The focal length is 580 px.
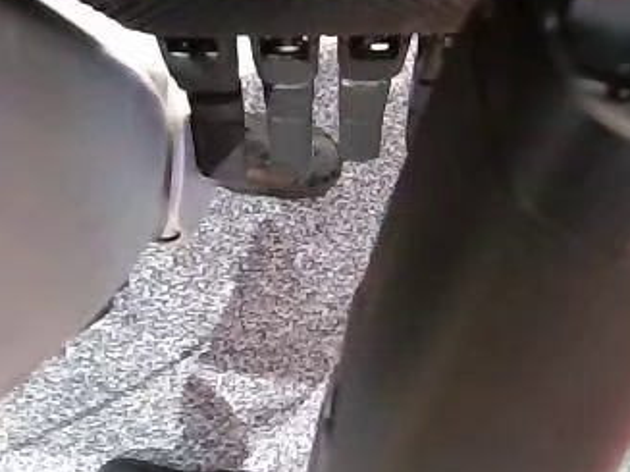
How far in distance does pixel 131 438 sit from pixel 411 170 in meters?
0.53

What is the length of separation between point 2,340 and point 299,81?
87 millimetres

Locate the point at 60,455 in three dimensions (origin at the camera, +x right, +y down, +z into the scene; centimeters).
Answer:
(-22.3, 19.1, 54.3)

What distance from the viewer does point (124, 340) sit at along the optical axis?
53.6cm

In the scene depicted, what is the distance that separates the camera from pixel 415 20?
0.08 meters

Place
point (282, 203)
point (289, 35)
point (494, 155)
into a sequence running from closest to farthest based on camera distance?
point (494, 155) → point (289, 35) → point (282, 203)

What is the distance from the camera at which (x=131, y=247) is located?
0.434 ft

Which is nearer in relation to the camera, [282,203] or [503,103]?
[503,103]

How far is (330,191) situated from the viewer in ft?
1.70

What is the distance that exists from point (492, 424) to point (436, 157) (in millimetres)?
31

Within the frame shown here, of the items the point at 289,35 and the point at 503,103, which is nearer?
the point at 503,103

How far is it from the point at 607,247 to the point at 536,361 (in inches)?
0.66

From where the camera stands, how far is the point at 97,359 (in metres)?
0.54

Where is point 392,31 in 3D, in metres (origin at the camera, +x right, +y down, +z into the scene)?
(0.012, -0.031, 0.085)

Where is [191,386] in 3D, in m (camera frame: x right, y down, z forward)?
(-0.109, 0.132, 0.537)

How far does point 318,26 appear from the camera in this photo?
8.7 cm

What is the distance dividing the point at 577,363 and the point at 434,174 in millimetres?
25

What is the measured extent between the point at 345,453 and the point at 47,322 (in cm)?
5.3

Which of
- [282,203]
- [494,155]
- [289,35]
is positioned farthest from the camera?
[282,203]

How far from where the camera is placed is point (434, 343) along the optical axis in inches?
2.67

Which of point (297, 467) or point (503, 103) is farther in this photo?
point (297, 467)

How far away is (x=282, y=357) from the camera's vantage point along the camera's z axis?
0.53 m

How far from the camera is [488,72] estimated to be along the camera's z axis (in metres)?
0.06
